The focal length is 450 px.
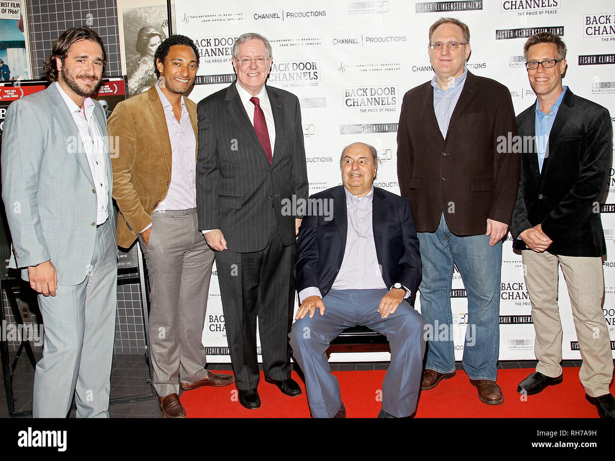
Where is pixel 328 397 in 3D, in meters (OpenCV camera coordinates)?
(0.12, 0.98, 2.67)

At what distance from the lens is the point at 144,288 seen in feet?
11.2

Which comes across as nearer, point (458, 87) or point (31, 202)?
point (31, 202)

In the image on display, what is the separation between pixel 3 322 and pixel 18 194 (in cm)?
139

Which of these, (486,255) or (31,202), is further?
(486,255)

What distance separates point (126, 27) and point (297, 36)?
59.8 inches

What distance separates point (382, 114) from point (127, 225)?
2.14m

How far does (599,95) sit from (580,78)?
0.64ft

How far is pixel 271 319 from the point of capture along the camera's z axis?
3.25 m

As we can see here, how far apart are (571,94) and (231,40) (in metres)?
2.54

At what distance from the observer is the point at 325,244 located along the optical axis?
3057mm

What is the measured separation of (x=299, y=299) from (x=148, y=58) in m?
2.52

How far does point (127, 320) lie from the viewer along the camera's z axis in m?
4.24

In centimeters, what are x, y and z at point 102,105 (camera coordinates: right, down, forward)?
(-150, -92, 334)

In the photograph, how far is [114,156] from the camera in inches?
118

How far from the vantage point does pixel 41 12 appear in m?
4.01

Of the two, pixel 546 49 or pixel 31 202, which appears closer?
pixel 31 202

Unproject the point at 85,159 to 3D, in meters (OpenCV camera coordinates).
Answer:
(-1.26, -0.40, 2.58)

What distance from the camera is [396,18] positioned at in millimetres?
3571

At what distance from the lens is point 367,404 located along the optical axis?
3178mm
